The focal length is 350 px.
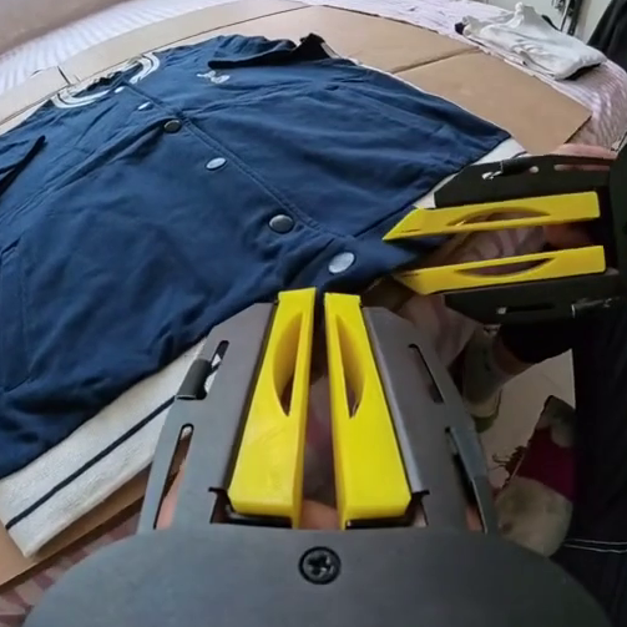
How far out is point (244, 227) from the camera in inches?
10.61

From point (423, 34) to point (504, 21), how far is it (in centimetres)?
34.4

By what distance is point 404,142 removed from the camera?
1.106 feet

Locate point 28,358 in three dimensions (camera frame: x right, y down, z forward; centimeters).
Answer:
(-20.5, 3.5, 20.3)

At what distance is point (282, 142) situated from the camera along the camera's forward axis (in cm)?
33.6

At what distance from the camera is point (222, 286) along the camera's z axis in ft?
0.79

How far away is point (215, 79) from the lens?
452 millimetres

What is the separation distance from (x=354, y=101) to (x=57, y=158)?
39.4 cm

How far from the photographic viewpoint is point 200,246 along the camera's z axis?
0.26 meters

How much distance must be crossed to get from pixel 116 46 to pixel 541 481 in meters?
1.25

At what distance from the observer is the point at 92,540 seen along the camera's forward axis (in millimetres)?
157

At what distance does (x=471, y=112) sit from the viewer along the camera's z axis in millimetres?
401

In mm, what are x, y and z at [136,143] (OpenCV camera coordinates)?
(-202, -191, 341)

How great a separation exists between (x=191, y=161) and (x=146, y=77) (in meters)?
0.33

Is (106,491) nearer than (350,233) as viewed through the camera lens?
Yes

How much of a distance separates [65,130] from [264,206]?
0.40 metres

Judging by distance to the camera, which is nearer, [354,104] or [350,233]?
[350,233]

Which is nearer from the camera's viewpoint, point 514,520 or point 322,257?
point 322,257

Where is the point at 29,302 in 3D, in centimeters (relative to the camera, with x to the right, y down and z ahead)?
(-22.9, -0.6, 22.8)

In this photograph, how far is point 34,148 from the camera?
1.233 feet

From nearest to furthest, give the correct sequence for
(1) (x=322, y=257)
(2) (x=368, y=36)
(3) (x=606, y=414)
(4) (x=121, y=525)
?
(4) (x=121, y=525) → (1) (x=322, y=257) → (3) (x=606, y=414) → (2) (x=368, y=36)

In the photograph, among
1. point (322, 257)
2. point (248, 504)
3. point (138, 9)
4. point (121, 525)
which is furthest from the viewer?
point (138, 9)

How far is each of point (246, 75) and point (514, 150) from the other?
1.292 ft
